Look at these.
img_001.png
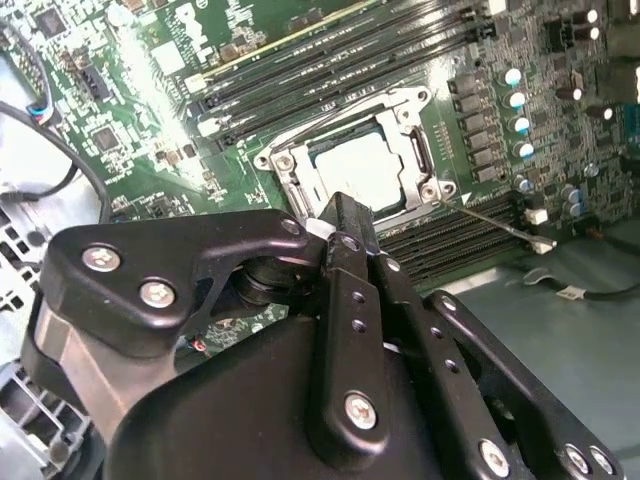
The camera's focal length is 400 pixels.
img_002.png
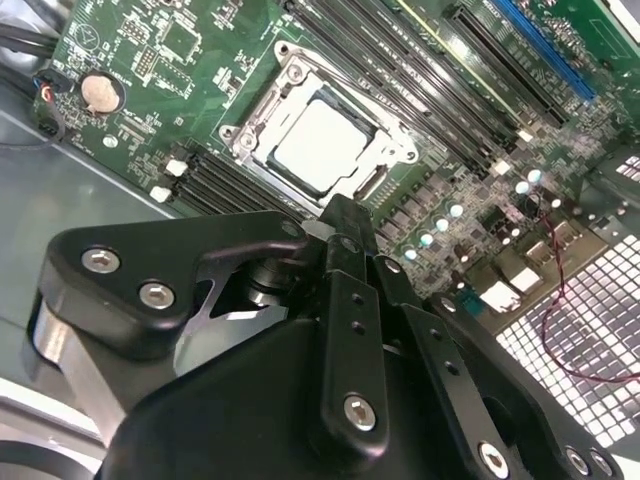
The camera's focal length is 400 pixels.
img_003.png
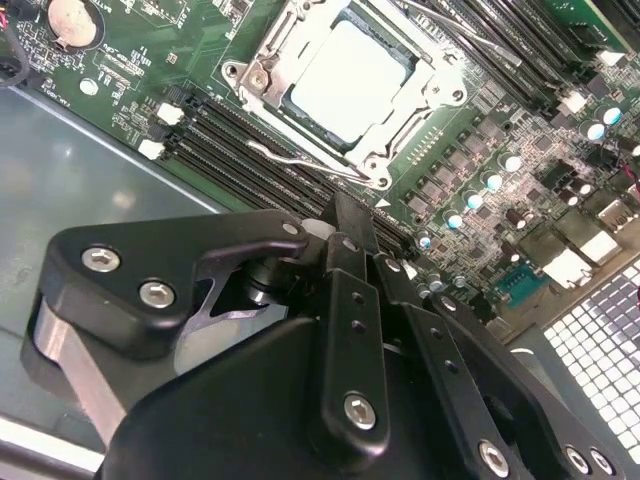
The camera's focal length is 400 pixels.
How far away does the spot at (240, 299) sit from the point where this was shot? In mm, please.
112 mm
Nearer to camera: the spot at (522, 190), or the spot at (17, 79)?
the spot at (17, 79)
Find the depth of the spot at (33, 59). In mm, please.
186 mm
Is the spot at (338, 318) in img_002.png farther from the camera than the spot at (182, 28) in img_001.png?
no
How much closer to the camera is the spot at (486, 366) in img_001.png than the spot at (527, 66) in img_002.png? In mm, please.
110 mm
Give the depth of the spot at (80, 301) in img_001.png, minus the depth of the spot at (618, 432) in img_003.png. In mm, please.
-99 mm
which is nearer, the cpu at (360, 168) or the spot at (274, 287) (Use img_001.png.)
the spot at (274, 287)
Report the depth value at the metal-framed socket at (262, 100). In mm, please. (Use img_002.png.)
220 mm
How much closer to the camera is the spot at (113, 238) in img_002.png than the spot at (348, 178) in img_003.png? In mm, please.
135 mm
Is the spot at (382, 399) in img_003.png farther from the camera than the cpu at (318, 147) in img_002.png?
no
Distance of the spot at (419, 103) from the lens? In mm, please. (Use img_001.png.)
214 mm
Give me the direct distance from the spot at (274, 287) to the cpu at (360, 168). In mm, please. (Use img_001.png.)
124 mm
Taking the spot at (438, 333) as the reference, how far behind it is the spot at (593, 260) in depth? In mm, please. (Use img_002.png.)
136 mm
